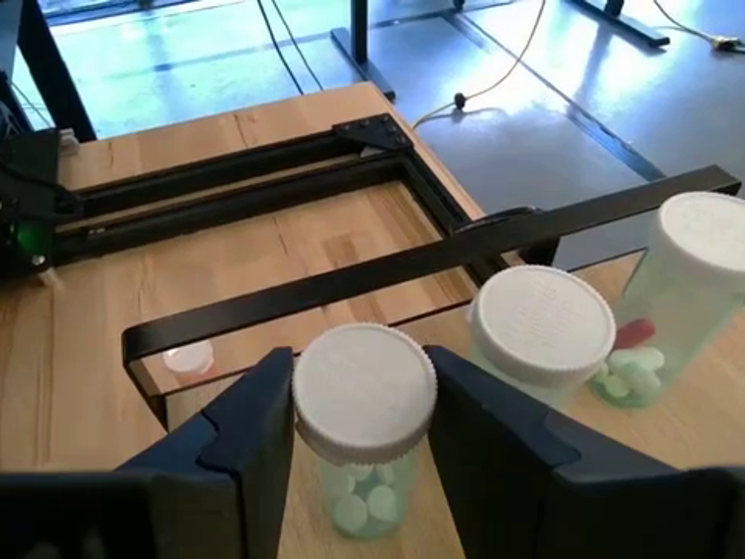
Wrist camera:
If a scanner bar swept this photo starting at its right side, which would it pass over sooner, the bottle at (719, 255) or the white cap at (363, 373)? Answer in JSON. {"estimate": "the bottle"}
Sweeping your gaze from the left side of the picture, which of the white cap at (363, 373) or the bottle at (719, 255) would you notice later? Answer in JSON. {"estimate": "the bottle"}
